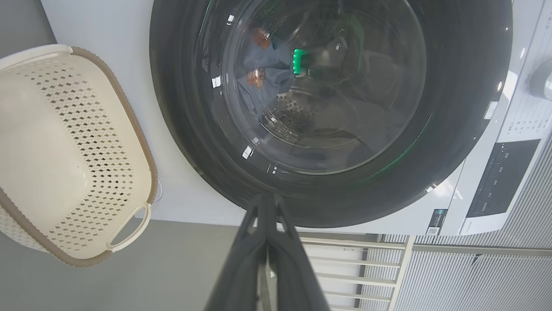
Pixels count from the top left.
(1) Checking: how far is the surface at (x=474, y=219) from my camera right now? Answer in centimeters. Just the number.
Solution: 40.4
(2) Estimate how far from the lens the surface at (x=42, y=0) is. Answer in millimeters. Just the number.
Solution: 370
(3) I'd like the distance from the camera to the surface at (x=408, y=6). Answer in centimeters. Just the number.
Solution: 29.7
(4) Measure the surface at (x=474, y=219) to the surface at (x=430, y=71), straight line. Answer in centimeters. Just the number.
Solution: 27.2
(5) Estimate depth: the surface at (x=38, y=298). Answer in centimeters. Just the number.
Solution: 37.1
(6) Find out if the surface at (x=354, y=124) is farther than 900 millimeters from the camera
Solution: No.
